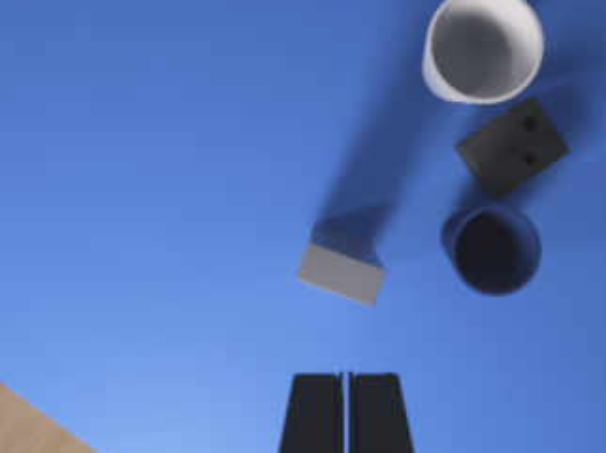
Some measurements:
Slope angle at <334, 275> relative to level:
0°
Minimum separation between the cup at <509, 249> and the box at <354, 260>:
5.2 centimetres
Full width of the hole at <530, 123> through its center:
1.3 centimetres
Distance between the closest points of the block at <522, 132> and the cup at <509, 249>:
1.2 centimetres
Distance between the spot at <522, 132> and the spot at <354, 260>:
19.9 centimetres
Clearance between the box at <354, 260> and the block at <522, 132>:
10.9 centimetres
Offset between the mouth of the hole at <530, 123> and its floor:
1.9 centimetres
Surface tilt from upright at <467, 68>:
90°
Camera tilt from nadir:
6°
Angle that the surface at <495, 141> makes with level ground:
0°
